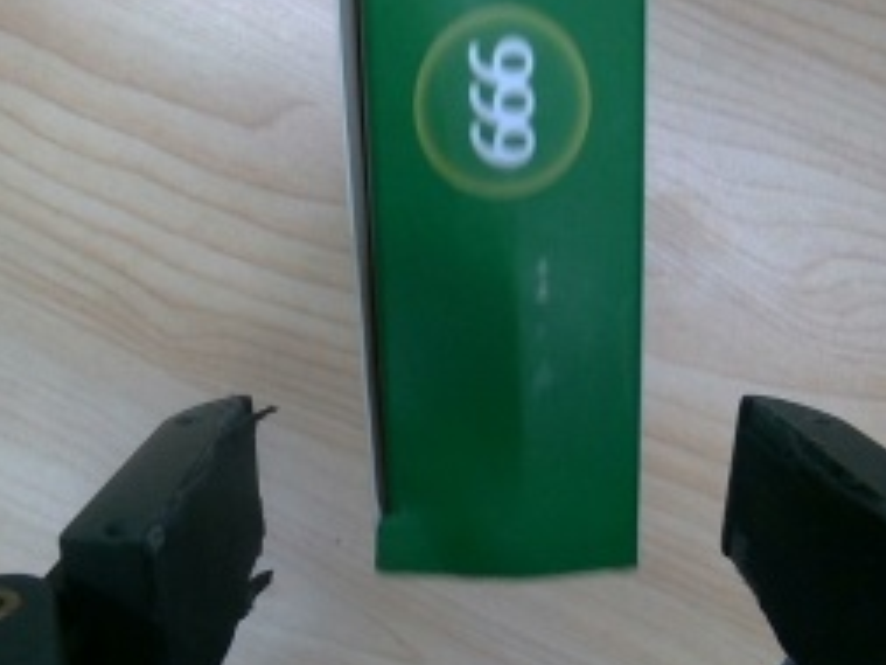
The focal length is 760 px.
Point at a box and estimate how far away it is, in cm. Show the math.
Location: (492, 68)
Endpoints: (362, 280), (639, 280)
Size in the image = 639 - 362 = 277 px
Real size ≈ 2.7 cm
Depth = focal length * real size / size in the image = 760 * 2.7 / 277 = 7.4 cm
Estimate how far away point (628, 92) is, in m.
0.07
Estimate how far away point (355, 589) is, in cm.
23.0
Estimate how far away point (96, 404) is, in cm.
22.1
